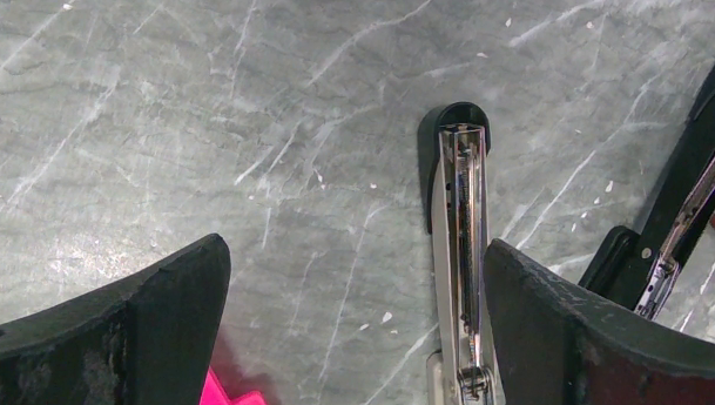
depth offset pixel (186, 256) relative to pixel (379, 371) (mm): -156
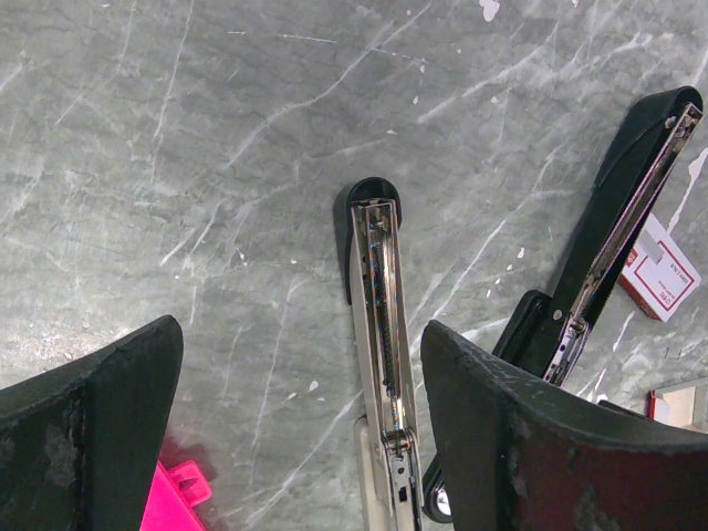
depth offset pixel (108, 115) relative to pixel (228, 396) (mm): -45
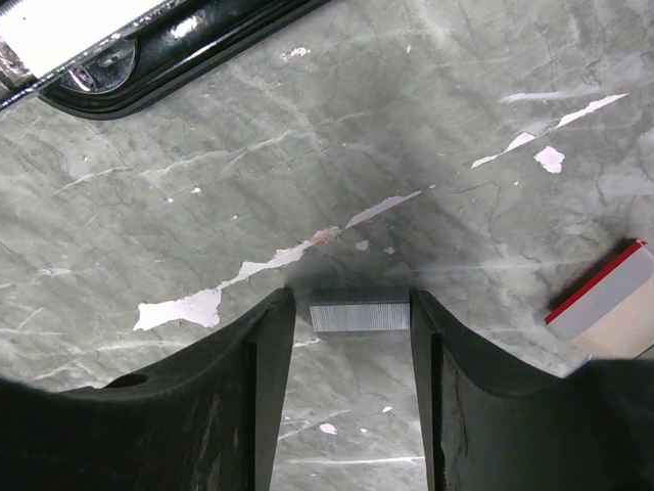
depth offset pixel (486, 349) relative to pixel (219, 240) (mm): -57
